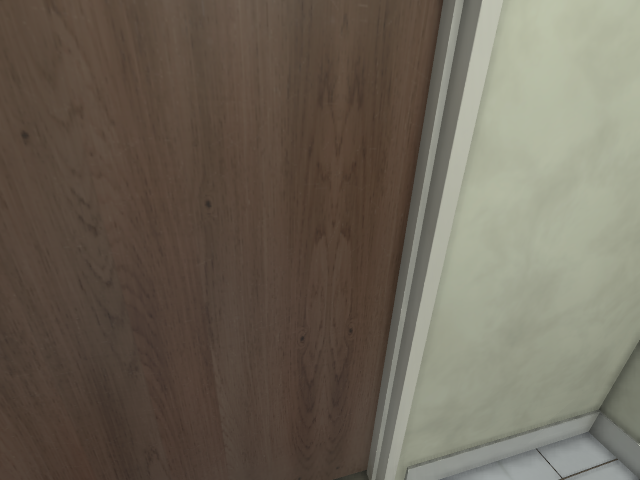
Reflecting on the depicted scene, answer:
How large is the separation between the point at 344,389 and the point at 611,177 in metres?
0.644

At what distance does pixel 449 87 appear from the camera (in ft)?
1.407

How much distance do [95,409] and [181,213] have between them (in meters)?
0.383

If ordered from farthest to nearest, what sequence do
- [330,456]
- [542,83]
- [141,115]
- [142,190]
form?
[330,456], [542,83], [142,190], [141,115]

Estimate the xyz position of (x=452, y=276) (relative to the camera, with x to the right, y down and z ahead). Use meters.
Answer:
(0.230, 0.063, 0.543)

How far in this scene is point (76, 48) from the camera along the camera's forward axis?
33.4 centimetres

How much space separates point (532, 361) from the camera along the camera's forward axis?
726mm

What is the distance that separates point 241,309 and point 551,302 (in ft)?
2.060

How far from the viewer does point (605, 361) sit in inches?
32.40

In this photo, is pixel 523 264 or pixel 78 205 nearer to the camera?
pixel 78 205

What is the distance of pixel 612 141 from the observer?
1.692 ft

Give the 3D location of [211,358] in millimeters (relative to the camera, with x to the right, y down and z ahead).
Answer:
(-190, 207, 547)

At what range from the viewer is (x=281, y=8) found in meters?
0.368

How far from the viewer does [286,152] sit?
1.436ft

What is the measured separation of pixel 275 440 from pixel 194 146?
628mm

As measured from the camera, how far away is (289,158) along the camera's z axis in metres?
0.442

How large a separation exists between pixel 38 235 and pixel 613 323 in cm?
114.3

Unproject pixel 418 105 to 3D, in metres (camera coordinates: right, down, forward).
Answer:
(0.145, -0.199, 0.462)

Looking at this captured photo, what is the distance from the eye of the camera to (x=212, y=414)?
1.974 feet

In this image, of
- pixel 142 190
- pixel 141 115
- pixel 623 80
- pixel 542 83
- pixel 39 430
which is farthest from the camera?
pixel 39 430

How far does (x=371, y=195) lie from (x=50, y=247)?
450 mm

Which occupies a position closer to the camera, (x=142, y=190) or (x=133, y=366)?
(x=142, y=190)

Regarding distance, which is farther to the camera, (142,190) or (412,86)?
(412,86)
